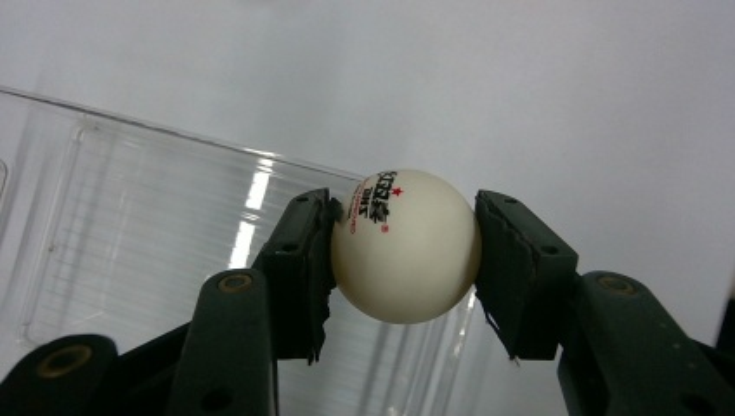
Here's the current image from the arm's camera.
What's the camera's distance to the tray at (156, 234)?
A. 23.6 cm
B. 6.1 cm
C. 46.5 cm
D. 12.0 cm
A
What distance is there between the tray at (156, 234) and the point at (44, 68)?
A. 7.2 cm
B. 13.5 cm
B
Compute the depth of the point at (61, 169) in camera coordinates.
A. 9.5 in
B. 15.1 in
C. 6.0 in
A
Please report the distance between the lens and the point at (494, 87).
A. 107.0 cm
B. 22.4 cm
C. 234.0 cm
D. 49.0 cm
B
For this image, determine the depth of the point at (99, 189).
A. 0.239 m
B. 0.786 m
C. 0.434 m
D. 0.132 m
A
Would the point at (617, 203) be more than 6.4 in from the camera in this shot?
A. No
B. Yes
B
